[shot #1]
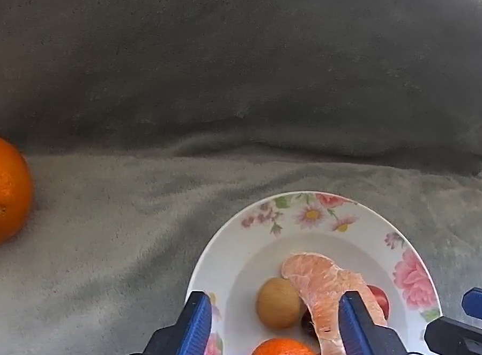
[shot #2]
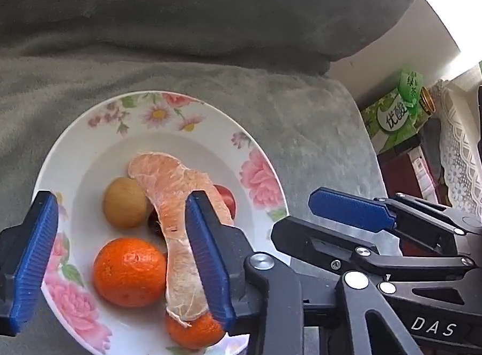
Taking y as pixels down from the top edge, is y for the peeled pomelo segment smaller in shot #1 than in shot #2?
no

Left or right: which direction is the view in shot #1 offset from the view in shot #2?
left

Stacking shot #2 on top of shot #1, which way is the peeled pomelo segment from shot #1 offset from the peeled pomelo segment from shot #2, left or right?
right

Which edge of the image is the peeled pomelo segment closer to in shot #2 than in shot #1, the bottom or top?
top

